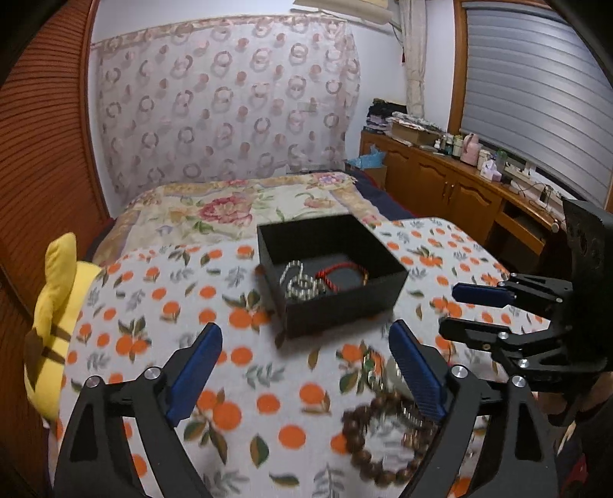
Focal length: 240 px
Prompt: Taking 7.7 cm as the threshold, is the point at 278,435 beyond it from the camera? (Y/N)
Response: Y

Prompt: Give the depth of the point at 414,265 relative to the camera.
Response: about 32.1 cm

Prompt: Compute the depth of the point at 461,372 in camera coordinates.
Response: about 6.3 cm

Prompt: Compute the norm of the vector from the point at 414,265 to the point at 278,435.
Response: about 28.3 cm

